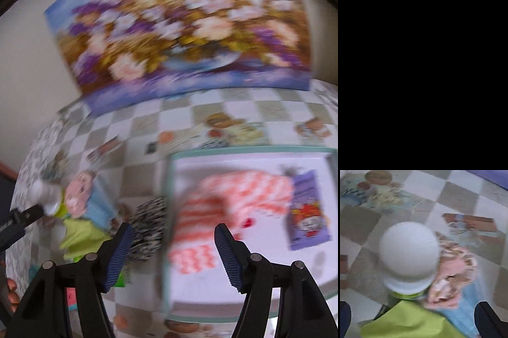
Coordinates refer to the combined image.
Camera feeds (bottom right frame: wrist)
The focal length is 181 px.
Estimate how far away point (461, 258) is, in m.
0.21
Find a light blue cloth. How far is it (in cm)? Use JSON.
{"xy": [467, 311], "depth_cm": 20.9}
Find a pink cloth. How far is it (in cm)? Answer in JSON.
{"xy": [453, 276], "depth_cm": 20.6}
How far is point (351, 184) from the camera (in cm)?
30.0
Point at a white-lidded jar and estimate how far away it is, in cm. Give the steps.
Location: (409, 256)
Edges: (381, 262), (440, 253)
Size in the image = √((440 − 381)² + (262 − 253)²) = 60 px
Physical size ≈ 4.8 cm
Depth = focal length × physical size / size in the image = 181 × 4.8 / 60 = 14.5 cm
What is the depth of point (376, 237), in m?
0.26
